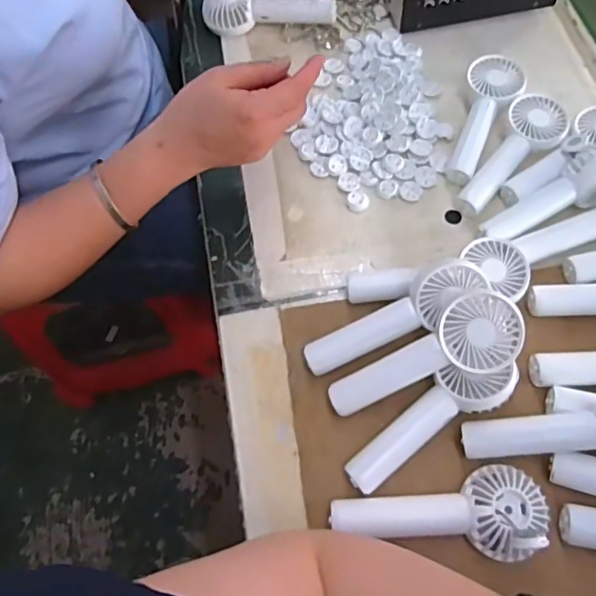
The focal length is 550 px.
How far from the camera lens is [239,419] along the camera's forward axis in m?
0.425

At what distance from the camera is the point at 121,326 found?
4.035 feet

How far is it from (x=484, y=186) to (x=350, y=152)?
127mm

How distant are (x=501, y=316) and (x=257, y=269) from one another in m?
0.205

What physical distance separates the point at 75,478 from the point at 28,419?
15.8cm

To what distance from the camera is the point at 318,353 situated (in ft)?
1.375

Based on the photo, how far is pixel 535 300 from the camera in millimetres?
432

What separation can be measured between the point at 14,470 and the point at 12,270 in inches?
32.54

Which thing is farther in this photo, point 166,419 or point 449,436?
point 166,419

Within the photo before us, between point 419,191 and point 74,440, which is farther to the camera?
point 74,440

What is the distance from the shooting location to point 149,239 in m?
0.624

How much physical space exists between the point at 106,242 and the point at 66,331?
0.765 metres

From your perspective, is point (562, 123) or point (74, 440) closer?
point (562, 123)

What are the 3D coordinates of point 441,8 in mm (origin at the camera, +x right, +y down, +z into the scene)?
(151, -305, 551)

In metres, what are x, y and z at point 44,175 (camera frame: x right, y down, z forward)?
(-0.233, -0.115, 0.517)

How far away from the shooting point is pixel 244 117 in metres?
0.409

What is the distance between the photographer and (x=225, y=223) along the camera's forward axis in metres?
0.494

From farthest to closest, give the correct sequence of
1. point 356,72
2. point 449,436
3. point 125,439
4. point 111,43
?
point 125,439 → point 356,72 → point 111,43 → point 449,436

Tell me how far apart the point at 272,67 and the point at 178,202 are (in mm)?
229

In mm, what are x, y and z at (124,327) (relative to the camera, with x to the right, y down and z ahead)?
(-375, 60, 1233)

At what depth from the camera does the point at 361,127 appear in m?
0.513

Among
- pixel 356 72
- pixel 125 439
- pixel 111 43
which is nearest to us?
pixel 111 43

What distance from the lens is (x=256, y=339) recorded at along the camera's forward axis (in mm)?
448
